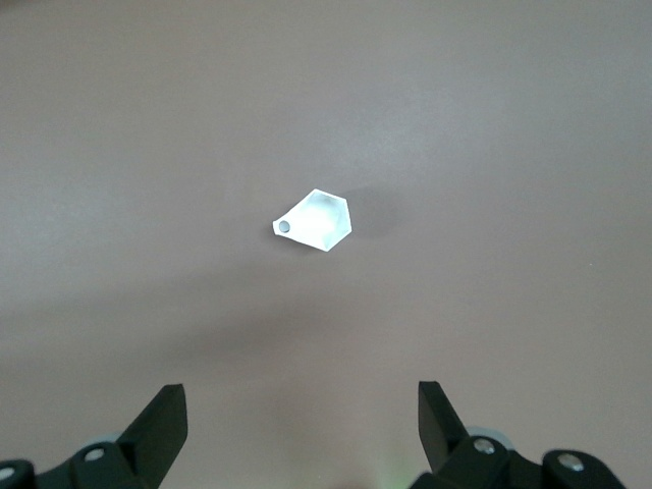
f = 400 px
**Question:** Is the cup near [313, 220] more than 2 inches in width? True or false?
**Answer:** True

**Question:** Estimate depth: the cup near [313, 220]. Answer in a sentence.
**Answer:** It's about 23.1 inches away.

